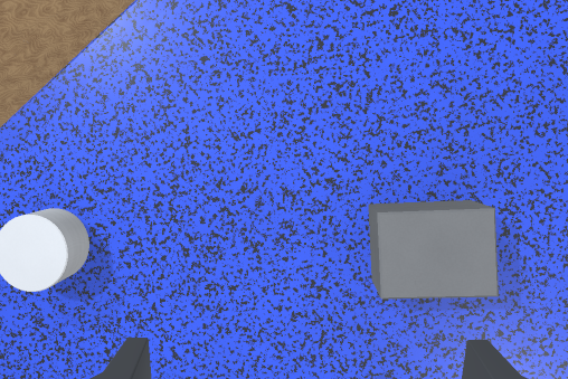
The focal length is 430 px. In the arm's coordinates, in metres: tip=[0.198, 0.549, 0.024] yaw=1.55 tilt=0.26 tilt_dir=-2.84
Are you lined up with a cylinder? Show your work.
Cylinder: pixel (40, 248)
Going straight down, the gripper lands at: (306, 259)
Gap right in the picture ≈ -0.131 m
Gap up in the picture ≈ 0.007 m
Picture right, in the arm's axes = (cos(yaw), sin(yaw)) = (cos(1.55), sin(1.55)) = (0.021, 1.000)
Picture up, in the arm's axes = (-sin(yaw), cos(yaw)) = (-1.000, 0.021)
Move = gap right · picture right + gap up · picture up = -0.131 · (0.021, 1.000) + 0.007 · (-1.000, 0.021) = (-0.010, -0.131) m
Goal = tip + move = (0.198, 0.549) + (-0.010, -0.131) = (0.188, 0.418) m
Distance to move = √((-0.010)² + (-0.131)²) = 0.131 m
Lined up (within 0.02 m)? 0.131 ≥ 0.02, so no
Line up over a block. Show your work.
Block: pixel (433, 249)
Going straight down, the gripper lands at: (306, 259)
Gap right in the picture ≈ 0.055 m
Gap up in the picture ≈ 0.013 m
Picture right, in the arm's axes = (cos(yaw), sin(yaw)) = (cos(1.55), sin(1.55)) = (0.021, 1.000)
Picture up, in the arm's axes = (-sin(yaw), cos(yaw)) = (-1.000, 0.021)
Move = gap right · picture right + gap up · picture up = 0.055 · (0.021, 1.000) + 0.013 · (-1.000, 0.021) = (-0.012, 0.055) m
Goal = tip + move = (0.198, 0.549) + (-0.012, 0.055) = (0.186, 0.604) m
Distance to move = √((-0.012)² + 0.055²) = 0.056 m
Already lined up (within 0.02 m)? 0.056 ≥ 0.02, so no
